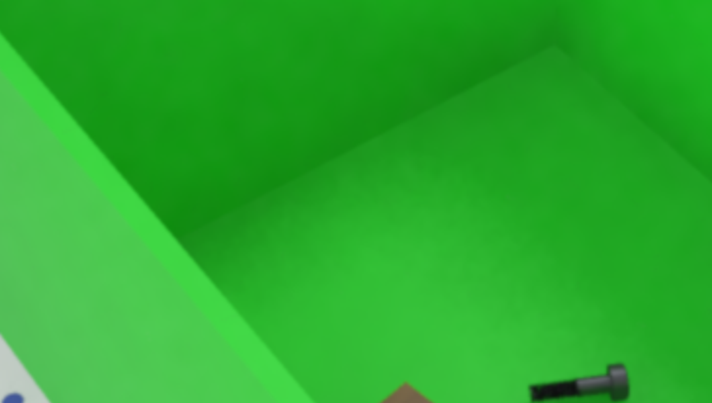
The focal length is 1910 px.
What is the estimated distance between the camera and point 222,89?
0.792 metres

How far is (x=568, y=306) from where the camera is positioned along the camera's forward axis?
31.36 inches

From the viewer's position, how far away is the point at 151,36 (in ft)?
2.465

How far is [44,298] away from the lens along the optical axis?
0.695 meters

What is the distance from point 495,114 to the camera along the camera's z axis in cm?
87.6

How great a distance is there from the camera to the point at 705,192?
836mm

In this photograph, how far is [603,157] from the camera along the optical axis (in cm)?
85.4

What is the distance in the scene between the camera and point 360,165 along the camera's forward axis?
85.9cm

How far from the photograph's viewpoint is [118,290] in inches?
23.34
